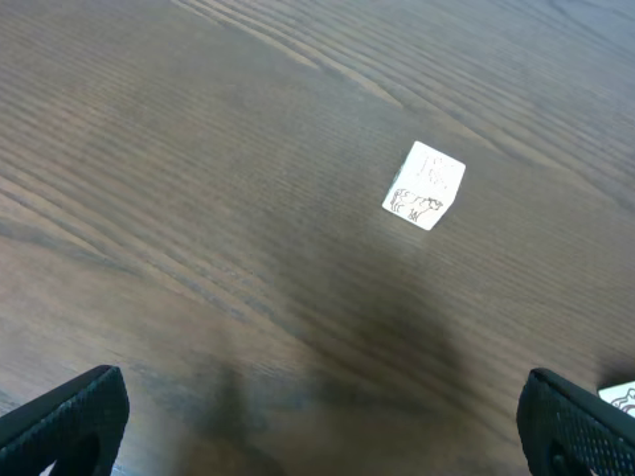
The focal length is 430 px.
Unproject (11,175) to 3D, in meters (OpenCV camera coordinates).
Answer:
(-0.146, -0.030, 0.203)

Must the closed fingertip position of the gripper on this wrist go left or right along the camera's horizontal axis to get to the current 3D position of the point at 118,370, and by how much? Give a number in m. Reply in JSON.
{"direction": "left", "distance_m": 0.043}

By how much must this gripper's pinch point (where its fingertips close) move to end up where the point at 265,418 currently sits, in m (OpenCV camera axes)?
(-0.021, 0.039, 0.079)

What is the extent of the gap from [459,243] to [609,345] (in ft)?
0.313

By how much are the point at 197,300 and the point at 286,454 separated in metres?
0.074

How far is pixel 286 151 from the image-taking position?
247 millimetres

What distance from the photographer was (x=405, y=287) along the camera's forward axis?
0.718 ft

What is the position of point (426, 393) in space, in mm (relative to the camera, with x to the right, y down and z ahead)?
(49, 70, 193)

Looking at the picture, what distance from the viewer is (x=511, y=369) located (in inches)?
8.21

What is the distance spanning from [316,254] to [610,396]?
156 mm

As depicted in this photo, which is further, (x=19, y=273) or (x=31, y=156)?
(x=31, y=156)

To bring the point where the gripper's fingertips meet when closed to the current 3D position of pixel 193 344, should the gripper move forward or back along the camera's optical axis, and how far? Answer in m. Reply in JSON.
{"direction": "forward", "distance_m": 0.087}

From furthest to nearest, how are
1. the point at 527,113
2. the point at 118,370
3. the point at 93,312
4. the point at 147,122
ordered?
1. the point at 527,113
2. the point at 147,122
3. the point at 93,312
4. the point at 118,370

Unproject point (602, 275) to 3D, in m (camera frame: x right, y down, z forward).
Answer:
(0.169, 0.022, 0.252)

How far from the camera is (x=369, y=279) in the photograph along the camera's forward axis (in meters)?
0.217

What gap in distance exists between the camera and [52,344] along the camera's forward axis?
0.560 ft

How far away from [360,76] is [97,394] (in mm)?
265

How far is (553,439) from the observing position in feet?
0.270

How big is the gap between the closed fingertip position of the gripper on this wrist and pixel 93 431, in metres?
0.045

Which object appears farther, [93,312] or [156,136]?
[156,136]

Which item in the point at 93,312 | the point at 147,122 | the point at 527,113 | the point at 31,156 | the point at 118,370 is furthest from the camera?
the point at 527,113

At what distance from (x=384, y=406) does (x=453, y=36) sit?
0.974 ft

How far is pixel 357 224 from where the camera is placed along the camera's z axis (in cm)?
23.2

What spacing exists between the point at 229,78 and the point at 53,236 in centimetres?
13.8

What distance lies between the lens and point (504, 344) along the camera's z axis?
0.704 ft

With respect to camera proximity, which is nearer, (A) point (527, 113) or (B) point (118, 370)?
(B) point (118, 370)

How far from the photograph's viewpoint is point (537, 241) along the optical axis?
25.4 cm
